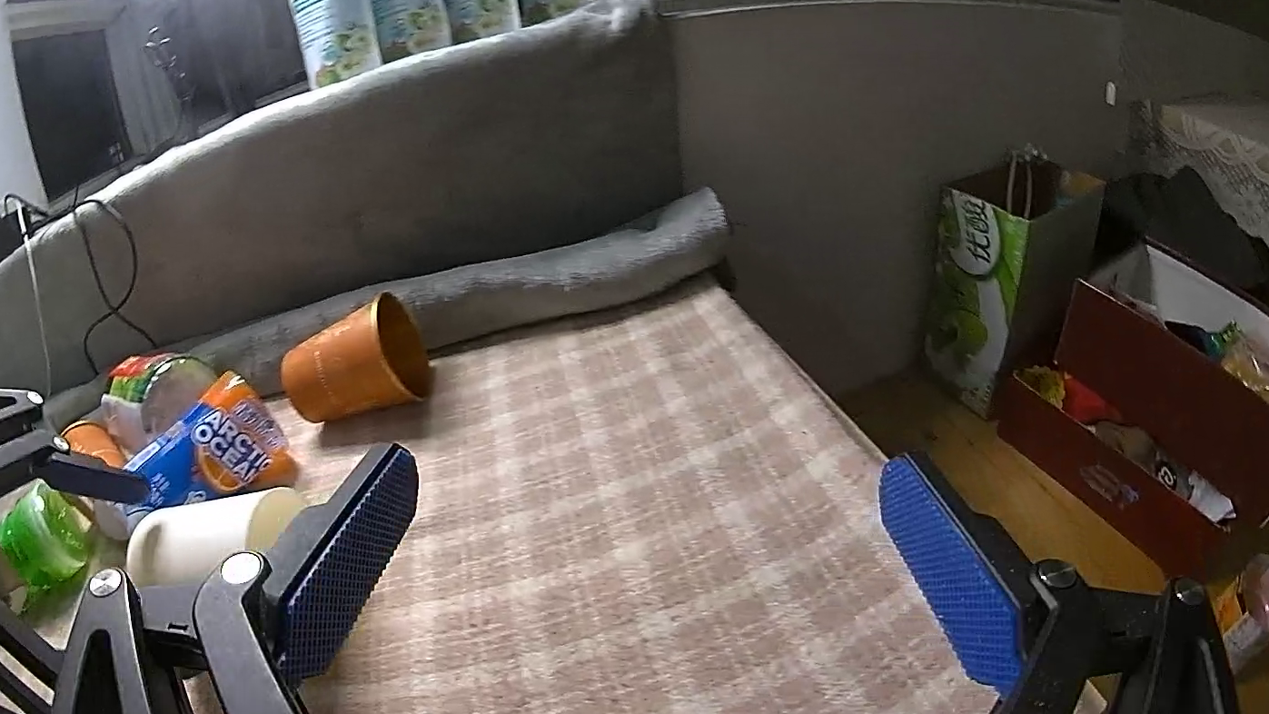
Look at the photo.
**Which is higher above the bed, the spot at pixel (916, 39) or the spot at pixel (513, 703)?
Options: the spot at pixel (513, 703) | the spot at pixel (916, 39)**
the spot at pixel (916, 39)

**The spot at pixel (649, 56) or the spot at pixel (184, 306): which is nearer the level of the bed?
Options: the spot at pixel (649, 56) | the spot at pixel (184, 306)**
the spot at pixel (184, 306)

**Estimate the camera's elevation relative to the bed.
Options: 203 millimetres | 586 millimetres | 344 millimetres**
203 millimetres

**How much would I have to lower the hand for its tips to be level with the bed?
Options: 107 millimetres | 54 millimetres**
107 millimetres

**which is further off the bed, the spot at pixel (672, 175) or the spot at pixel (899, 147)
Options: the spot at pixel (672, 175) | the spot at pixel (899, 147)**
the spot at pixel (672, 175)

